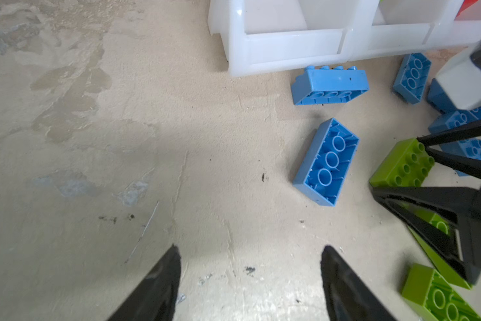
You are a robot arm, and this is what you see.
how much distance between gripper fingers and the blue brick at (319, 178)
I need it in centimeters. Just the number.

10.8

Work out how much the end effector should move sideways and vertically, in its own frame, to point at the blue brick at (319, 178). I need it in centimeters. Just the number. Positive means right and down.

6.0, 2.8

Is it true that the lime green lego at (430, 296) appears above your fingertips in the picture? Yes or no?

no

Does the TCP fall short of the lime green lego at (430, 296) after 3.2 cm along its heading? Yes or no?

yes

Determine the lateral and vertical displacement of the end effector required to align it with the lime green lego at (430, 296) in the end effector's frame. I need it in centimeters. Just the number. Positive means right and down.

15.3, 11.1

